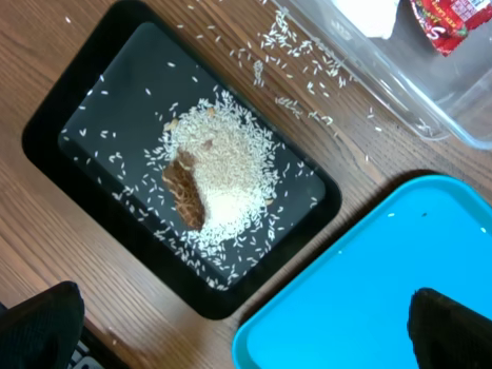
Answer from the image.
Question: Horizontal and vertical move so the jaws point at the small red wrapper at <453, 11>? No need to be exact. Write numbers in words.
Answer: right seven inches / up three inches

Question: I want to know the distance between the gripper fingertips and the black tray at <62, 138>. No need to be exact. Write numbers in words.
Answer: thirteen inches

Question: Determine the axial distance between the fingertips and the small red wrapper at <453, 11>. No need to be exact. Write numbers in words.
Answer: nine inches

